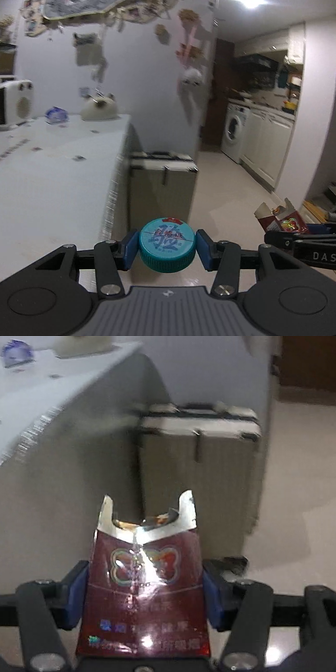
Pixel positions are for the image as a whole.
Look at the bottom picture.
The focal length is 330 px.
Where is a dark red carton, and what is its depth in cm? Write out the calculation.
Pixel: (145, 587)
Edge pixels: (88, 574), (202, 573)
Span in pixels = √((202 - 88)² + (574 - 573)²) = 114 px
True span ≈ 4.4 cm
Distance from the camera = focal length · true span / span in pixels = 330 · 4.4 / 114 = 12.7 cm
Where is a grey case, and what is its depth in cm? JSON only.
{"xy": [201, 444], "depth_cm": 88.5}
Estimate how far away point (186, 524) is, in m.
0.14
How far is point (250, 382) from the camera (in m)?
0.98
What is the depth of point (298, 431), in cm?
211.0
